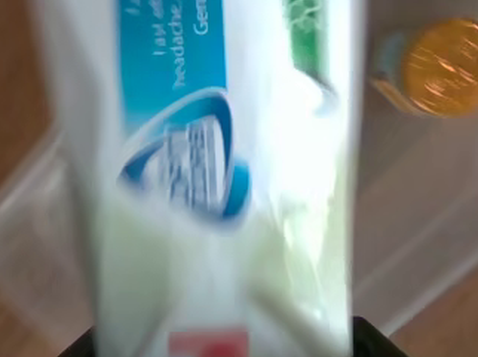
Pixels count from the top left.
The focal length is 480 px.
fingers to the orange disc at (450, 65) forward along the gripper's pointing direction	123 millimeters
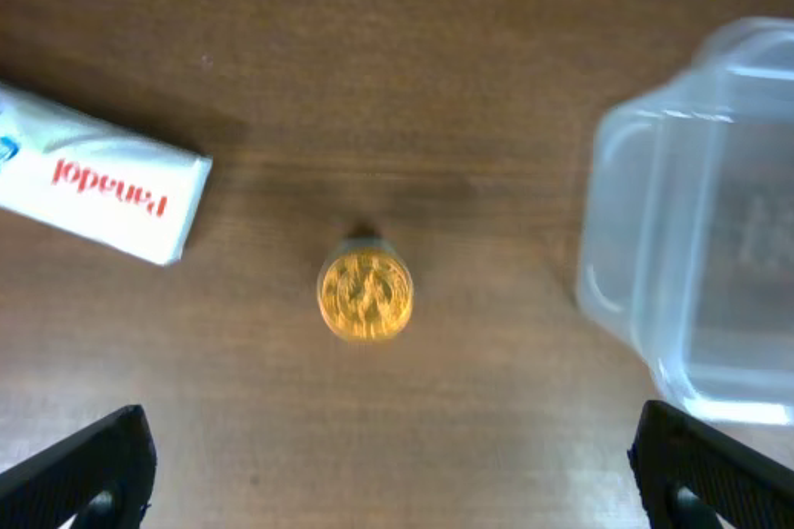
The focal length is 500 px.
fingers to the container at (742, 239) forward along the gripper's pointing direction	174 millimeters
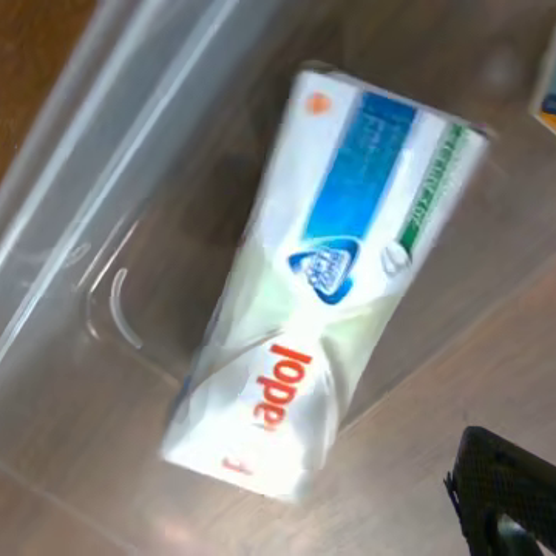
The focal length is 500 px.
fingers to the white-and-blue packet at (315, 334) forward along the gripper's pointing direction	44 millimeters
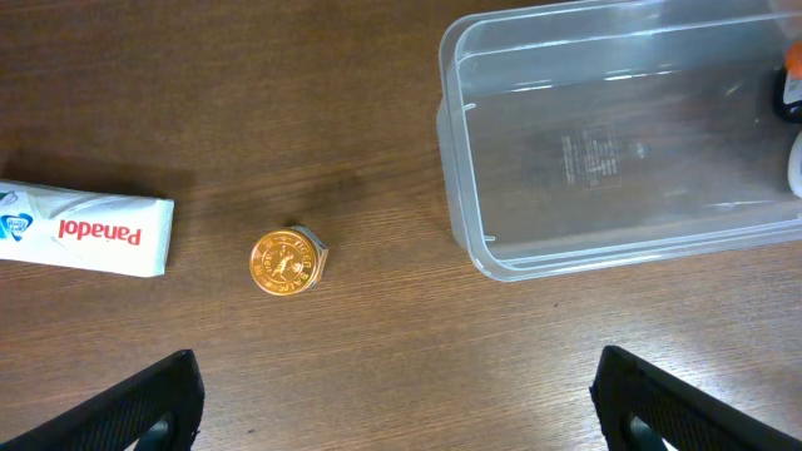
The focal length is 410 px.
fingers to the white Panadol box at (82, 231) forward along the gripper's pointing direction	153 millimeters
